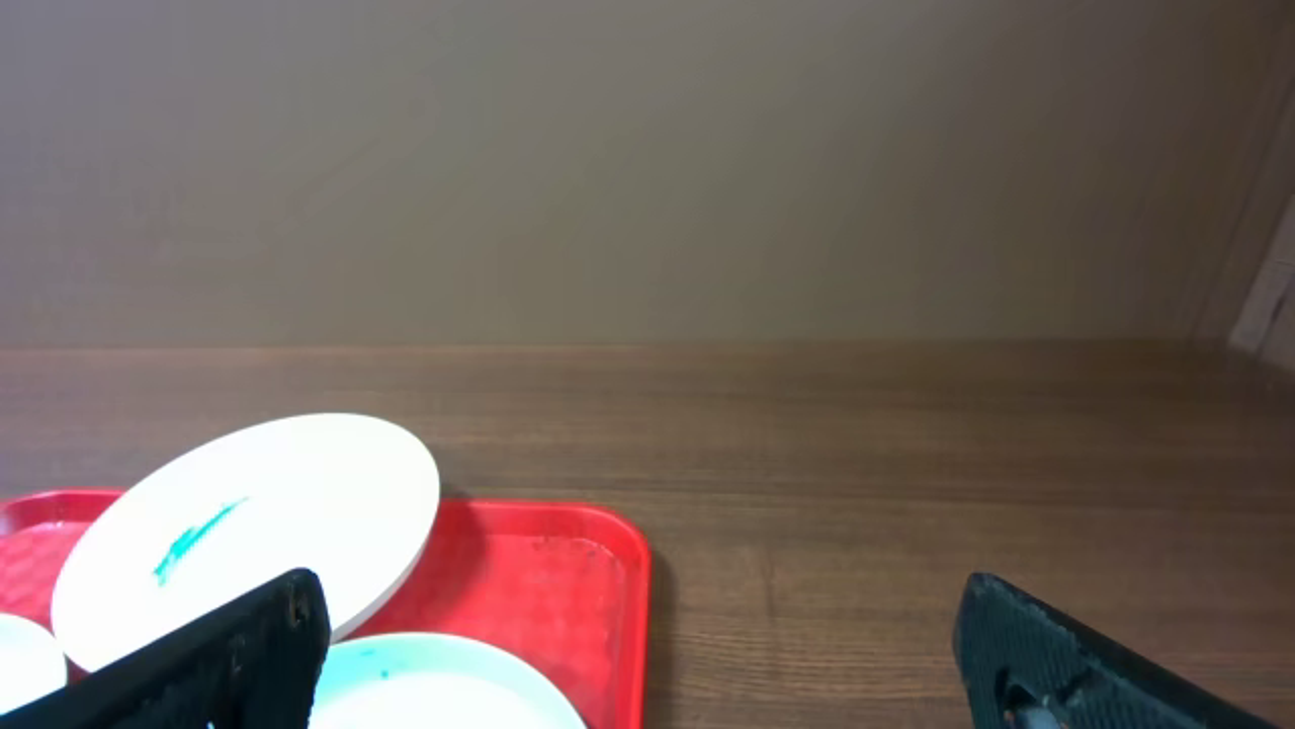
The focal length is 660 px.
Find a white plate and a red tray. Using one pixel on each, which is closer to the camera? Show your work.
White plate: pixel (308, 493), depth ≈ 39.8 cm
Red tray: pixel (529, 584), depth ≈ 34.9 cm
Comparison: 34.9 < 39.8
Closer to the camera: red tray
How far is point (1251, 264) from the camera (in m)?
0.59
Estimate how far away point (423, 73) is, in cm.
52.2
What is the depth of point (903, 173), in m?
0.56
